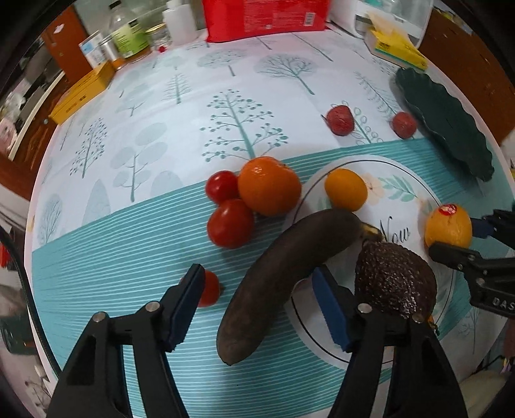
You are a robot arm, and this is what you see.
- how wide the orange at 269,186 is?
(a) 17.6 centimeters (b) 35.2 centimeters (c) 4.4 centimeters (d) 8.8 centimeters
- (c) 4.4 centimeters
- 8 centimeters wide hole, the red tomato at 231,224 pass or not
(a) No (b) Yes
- (b) Yes
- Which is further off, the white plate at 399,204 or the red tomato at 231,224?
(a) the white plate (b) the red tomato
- (a) the white plate
